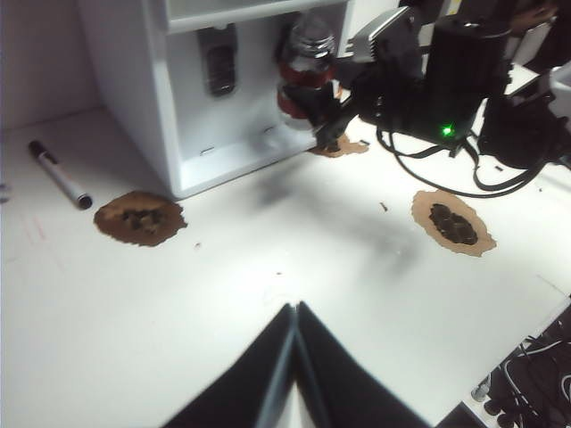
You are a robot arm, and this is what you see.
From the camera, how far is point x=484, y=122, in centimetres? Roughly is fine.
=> Around 35 cm.
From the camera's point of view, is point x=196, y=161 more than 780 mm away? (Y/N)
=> N.
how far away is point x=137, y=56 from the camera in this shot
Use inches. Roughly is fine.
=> I'd estimate 16 in.
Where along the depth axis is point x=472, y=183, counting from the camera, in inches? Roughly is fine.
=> I'd say 23 in.
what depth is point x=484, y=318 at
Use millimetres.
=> Maybe 438 mm.
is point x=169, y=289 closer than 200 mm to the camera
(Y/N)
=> N.
